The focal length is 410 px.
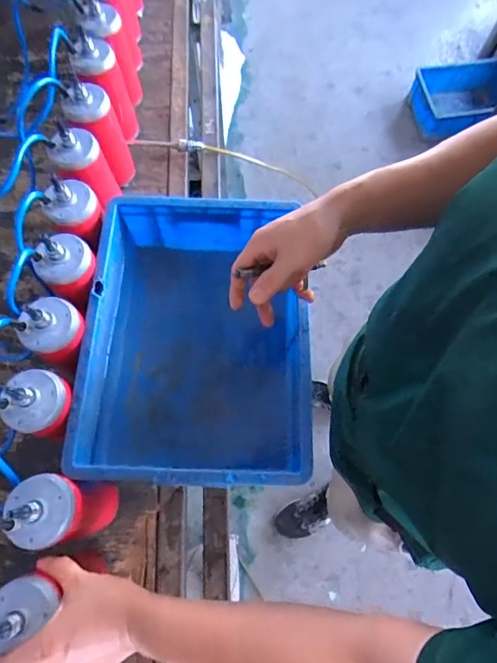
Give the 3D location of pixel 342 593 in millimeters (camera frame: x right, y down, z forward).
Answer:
(283, 789, 1246)

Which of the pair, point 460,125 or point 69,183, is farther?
point 460,125

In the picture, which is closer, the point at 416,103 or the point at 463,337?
the point at 463,337

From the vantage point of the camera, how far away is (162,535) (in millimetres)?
606

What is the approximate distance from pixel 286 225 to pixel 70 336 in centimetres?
30.3

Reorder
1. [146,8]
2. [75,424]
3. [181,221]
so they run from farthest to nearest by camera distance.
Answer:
1. [146,8]
2. [181,221]
3. [75,424]

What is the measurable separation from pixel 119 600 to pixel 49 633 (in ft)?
0.215

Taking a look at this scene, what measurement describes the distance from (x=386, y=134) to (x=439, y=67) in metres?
0.417

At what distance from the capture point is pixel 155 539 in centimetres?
60.1

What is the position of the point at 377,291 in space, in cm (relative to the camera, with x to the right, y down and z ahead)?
(50.2, -15.6, 161.4)

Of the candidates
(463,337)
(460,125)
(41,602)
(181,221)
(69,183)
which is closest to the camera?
(463,337)

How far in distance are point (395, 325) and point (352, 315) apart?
119.7 centimetres

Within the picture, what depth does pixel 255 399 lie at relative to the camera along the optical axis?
643 millimetres

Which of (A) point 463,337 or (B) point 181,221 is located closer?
(A) point 463,337

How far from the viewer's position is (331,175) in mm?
1739

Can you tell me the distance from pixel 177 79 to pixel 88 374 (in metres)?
0.715

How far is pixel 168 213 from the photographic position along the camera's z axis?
2.089 feet

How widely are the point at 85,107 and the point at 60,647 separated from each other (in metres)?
0.714

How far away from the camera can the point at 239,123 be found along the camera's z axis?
184.4cm

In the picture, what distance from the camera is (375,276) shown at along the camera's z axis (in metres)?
1.614

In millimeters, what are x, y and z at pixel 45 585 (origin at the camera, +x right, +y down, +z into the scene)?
(-212, 265, 433)

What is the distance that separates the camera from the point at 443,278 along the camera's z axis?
316 mm

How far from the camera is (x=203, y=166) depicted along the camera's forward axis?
0.821 meters
